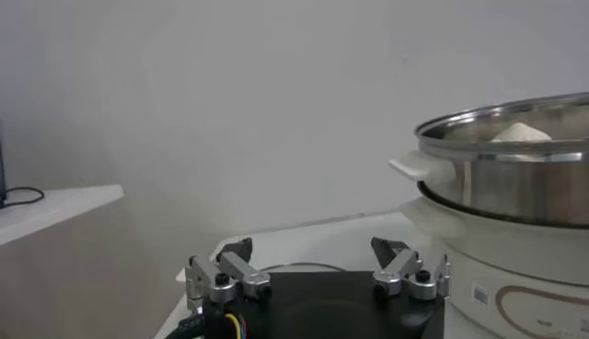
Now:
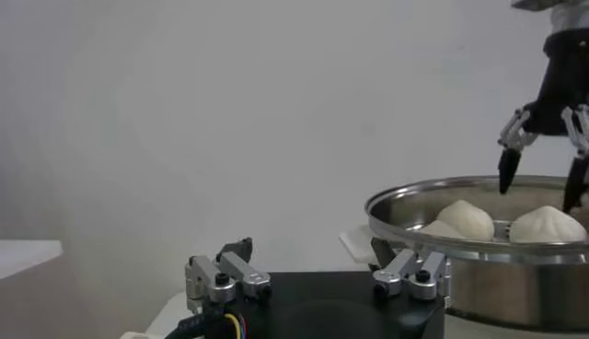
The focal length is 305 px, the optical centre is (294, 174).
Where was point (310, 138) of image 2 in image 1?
[348, 78]
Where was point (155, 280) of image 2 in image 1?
[204, 227]
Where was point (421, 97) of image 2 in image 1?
[469, 22]
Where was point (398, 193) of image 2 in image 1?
[450, 121]
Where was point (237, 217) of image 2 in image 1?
[278, 164]
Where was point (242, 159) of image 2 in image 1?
[279, 105]
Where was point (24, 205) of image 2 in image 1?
[81, 162]
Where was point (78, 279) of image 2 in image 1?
[136, 228]
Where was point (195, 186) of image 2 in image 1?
[235, 135]
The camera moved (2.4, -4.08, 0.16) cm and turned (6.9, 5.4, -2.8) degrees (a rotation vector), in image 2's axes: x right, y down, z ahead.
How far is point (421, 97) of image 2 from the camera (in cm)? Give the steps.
Match in image 1: (469, 22)
Lens distortion: small
Corrected for the turn = (469, 22) rotated by (-6.9, -5.4, 2.8) degrees = (431, 78)
Parallax in y = 78 - 97 = -19 px
Pixels from centre = 78 - 174 = -96 px
Depth = (focal length * move down - pixels from centre * move ahead) / parallax = (305 * (-4.08) - (-96) * 0.16) / (-19) = (-1244.4 - (-15.36)) / (-19) = -1229.04 / (-19) = 64.7 cm
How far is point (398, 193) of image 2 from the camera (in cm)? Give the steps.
Match in image 1: (450, 121)
Lens distortion: small
Corrected for the turn = (450, 121) rotated by (-6.9, -5.4, 2.8) degrees = (415, 166)
Parallax in y = 166 - 193 = -27 px
Pixels from centre = 166 - 174 = -8 px
Depth = (focal length * move down - pixels from centre * move ahead) / parallax = (305 * (-4.08) - (-8) * 0.16) / (-27) = (-1244.4 - (-1.28)) / (-27) = -1243.12 / (-27) = 46.0 cm
